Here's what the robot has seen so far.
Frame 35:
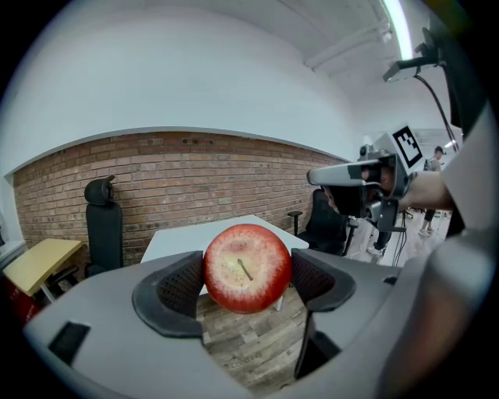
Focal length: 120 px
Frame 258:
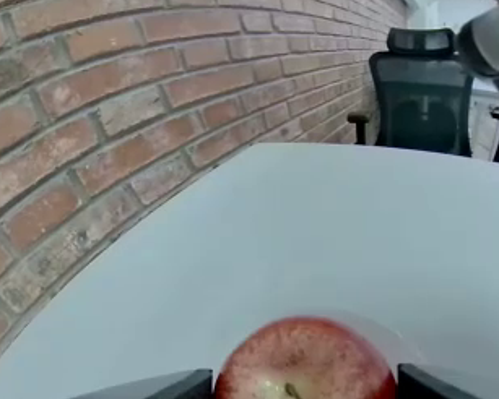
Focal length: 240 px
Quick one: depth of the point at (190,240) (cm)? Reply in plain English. The camera is 34.0 cm from the point at (190,240).
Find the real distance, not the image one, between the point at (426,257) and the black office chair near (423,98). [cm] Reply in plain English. Straight line: 103.7 cm.
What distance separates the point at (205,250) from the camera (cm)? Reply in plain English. Around 31.6 cm.
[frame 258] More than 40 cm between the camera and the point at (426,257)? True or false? False
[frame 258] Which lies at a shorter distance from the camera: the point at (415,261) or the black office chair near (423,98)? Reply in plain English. Pretty sure it's the point at (415,261).
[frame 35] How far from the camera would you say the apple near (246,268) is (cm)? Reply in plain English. 6.9 cm.
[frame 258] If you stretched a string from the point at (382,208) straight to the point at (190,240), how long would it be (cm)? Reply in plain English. Around 26.5 cm, point to point.
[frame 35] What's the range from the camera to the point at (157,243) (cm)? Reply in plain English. It's roughly 49.9 cm from the lens.
